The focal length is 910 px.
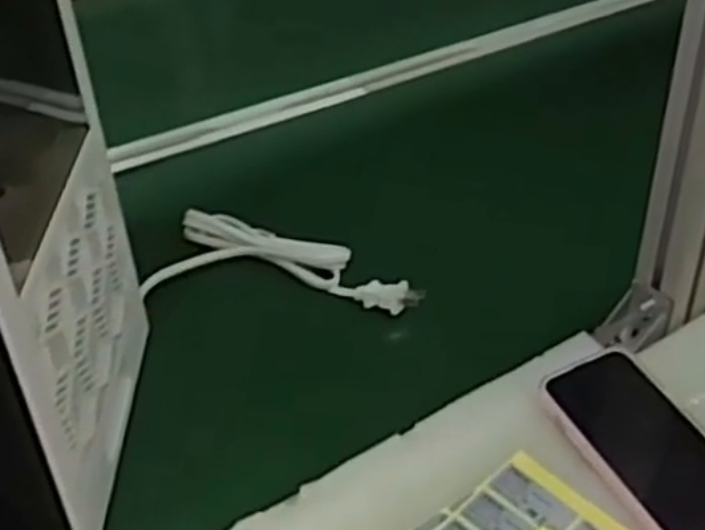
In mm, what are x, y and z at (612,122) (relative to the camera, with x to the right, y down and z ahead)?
(254, -139, 858)

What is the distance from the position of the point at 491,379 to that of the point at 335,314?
5.69 inches

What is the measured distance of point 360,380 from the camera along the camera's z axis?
668mm

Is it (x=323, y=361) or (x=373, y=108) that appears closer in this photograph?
(x=323, y=361)

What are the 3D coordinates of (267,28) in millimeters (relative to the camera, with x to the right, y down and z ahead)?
(-118, -334, 1281)

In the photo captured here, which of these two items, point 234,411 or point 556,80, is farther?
point 556,80

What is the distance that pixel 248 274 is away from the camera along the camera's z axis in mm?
742

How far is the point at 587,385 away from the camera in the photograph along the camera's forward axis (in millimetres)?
790

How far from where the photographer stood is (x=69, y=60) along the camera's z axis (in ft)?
1.78

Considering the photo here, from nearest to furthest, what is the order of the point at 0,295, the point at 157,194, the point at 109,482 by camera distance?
1. the point at 0,295
2. the point at 109,482
3. the point at 157,194

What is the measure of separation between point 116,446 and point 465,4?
905mm

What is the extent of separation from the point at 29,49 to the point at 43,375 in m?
0.18

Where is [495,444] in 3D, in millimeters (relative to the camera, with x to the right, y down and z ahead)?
(91, 112, 577)

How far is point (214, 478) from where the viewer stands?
2.168 feet

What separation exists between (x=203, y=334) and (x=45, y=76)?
24.5 centimetres

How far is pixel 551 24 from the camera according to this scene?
104.1cm

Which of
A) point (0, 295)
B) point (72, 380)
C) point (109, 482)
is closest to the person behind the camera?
point (0, 295)

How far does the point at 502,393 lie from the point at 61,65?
339 millimetres

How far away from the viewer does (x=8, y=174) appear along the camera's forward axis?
507 mm

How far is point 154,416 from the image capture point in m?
0.68

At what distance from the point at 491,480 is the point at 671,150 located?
24.2cm

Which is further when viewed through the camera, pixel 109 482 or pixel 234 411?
pixel 234 411

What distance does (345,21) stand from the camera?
129.8 cm
